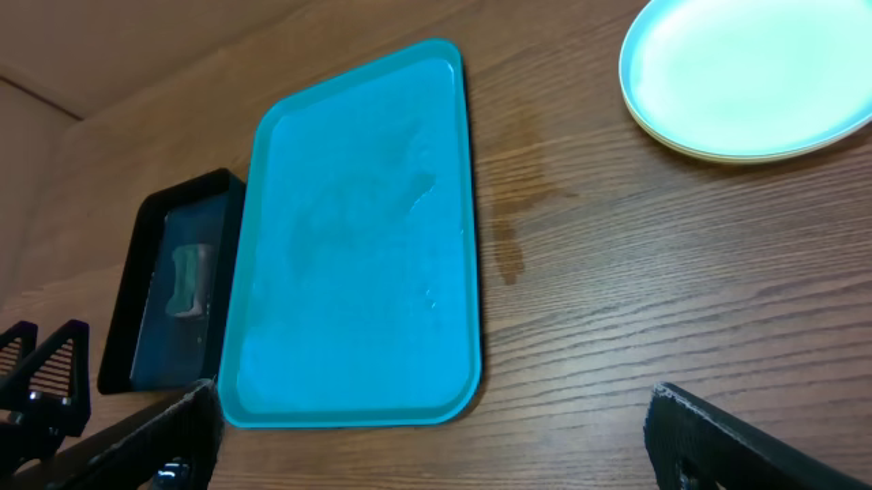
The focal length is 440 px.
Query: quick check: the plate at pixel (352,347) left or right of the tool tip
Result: Left.
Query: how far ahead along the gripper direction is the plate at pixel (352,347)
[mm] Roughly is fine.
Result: Roughly 276mm.
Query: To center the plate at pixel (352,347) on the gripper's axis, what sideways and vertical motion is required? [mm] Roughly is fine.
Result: 79mm left, 199mm down.
